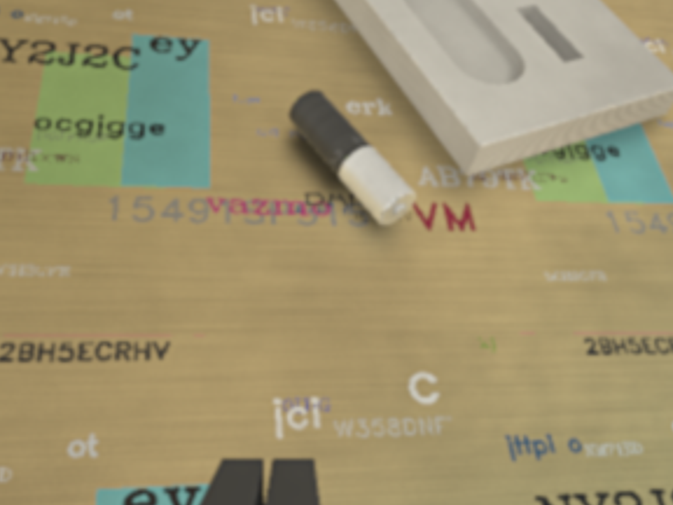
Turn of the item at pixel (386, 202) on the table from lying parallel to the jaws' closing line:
54 deg
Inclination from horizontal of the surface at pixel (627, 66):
0 deg
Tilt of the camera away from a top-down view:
37 deg
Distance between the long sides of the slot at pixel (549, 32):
1.0 cm
